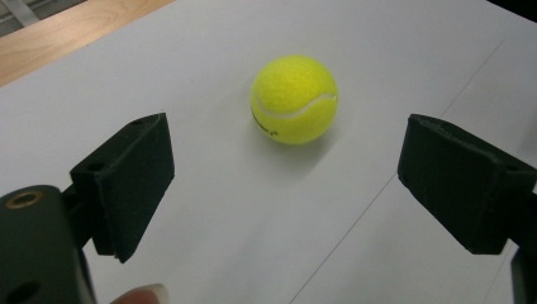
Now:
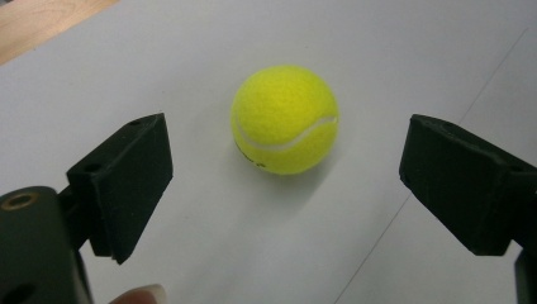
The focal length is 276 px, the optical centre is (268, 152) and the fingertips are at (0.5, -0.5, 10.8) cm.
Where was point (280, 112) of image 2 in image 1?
[291, 87]
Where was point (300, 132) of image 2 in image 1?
[307, 103]
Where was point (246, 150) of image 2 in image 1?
[262, 120]
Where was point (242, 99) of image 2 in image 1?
[261, 79]
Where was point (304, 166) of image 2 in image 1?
[310, 135]
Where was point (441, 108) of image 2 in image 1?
[427, 102]
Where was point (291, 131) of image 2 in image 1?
[300, 101]
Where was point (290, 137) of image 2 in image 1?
[299, 106]
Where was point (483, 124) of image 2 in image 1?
[463, 116]
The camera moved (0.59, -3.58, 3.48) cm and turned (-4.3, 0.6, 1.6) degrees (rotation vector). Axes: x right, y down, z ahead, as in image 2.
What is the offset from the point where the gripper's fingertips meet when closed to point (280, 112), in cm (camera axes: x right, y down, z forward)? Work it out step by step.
Match in image 1: (291, 87)
Lens distortion: small
With the camera's turn undone = (291, 87) rotated by (4.3, -0.6, -1.6) degrees = (286, 64)
Parallax in y = 64 - 112 = -48 px
Pixels from centre = 64 - 152 = -88 px
Depth = (focal length × move down - pixels from centre × move ahead) / parallax = (276 × (-3.58) - (-88) × 3.48) / (-48) = (-988.08 - (-306.24)) / (-48) = -681.84 / (-48) = 14.2 cm
Right of the camera = (x - centre x) × depth / focal length = (280 - 268) × 14.2 / 276 = 0.6 cm
Down from the camera = (y - centre y) × depth / focal length = (112 - 152) × 14.2 / 276 = -2.1 cm
From the fingertips = (right, down, depth) - fingertips = (0.6, -2.1, 14.2) - (0.5, -0.5, 10.8) = (0.1, -1.6, 3.4) cm
Between the fingers? no
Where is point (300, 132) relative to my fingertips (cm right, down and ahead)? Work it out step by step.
Match in image 1: (307, 103)
Lens distortion: small
With the camera's turn undone = (307, 103) rotated by (4.3, -0.6, -1.6) degrees = (303, 80)
Parallax in y = 80 - 132 = -52 px
Pixels from centre = 80 - 152 = -72 px
Depth = (focal length × move down - pixels from centre × move ahead) / parallax = (276 × (-3.58) - (-72) × 3.48) / (-52) = (-988.08 - (-250.56)) / (-52) = -737.52 / (-52) = 14.2 cm
Right of the camera = (x - centre x) × depth / focal length = (300 - 268) × 14.2 / 276 = 1.6 cm
Down from the camera = (y - centre y) × depth / focal length = (132 - 152) × 14.2 / 276 = -1.0 cm
From the fingertips = (right, down, depth) - fingertips = (1.6, -1.0, 14.2) - (0.5, -0.5, 10.8) = (1.1, -0.5, 3.4) cm
Between the fingers? no
